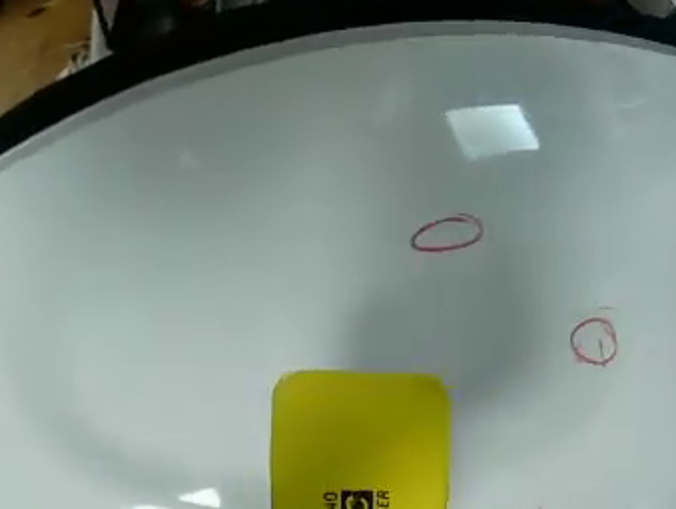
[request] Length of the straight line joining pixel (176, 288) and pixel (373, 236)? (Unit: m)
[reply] 0.103
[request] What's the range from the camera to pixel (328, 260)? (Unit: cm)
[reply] 20.9
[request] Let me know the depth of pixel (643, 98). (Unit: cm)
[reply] 27.1
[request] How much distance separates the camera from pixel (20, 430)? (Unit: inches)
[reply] 6.8
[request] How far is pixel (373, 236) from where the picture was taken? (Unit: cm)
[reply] 21.4
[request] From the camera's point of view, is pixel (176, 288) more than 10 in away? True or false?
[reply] False
